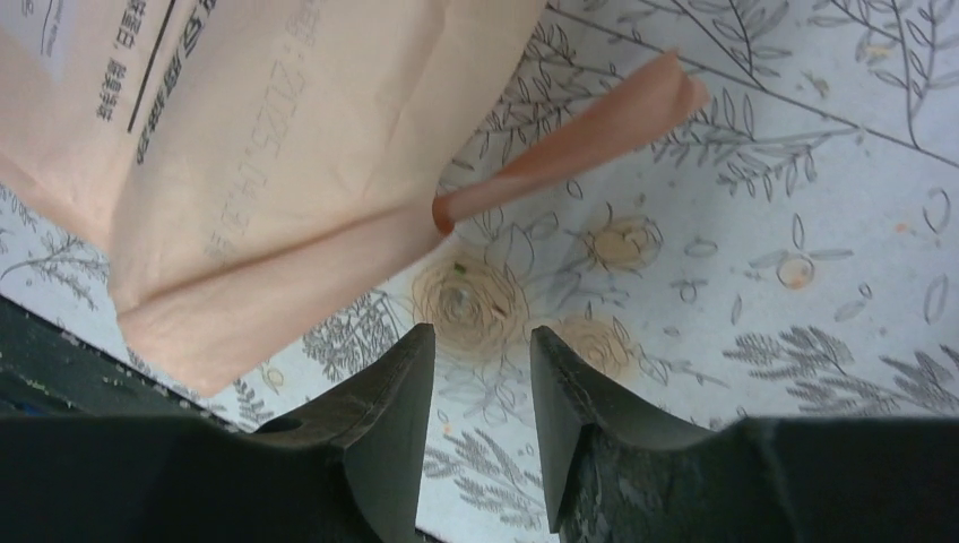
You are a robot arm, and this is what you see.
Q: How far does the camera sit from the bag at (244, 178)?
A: 124 mm
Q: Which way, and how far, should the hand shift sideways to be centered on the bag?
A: left 60 mm
